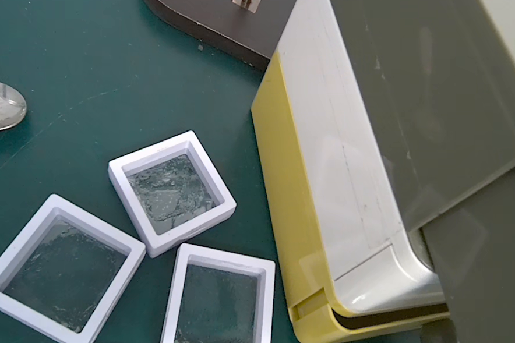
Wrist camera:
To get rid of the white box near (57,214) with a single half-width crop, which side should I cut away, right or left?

left

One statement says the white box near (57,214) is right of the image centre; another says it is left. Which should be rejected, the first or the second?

the first

